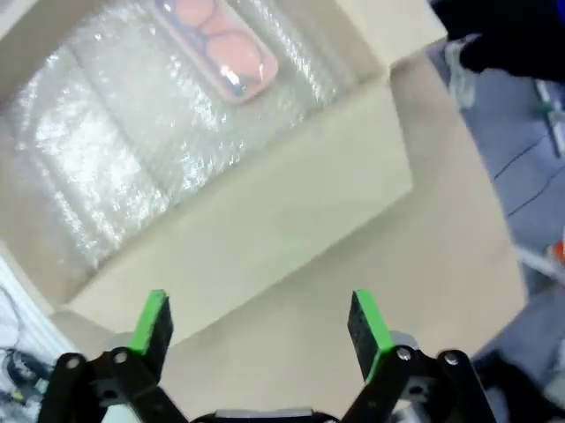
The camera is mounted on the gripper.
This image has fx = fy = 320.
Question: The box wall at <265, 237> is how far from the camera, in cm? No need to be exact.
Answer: The camera is separated from the box wall at <265, 237> by 27 cm.

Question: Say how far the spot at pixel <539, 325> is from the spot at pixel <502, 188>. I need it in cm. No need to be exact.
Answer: The distance separating the spot at pixel <539, 325> and the spot at pixel <502, 188> is roughly 111 cm.

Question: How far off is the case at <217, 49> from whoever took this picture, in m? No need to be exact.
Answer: Seen from the camera, the case at <217, 49> lies at a depth of 0.27 m.

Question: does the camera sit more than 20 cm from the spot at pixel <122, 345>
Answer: no

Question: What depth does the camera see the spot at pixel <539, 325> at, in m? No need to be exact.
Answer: From the viewpoint of this photo, the spot at pixel <539, 325> is 1.53 m away.

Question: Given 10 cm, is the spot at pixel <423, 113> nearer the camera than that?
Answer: no

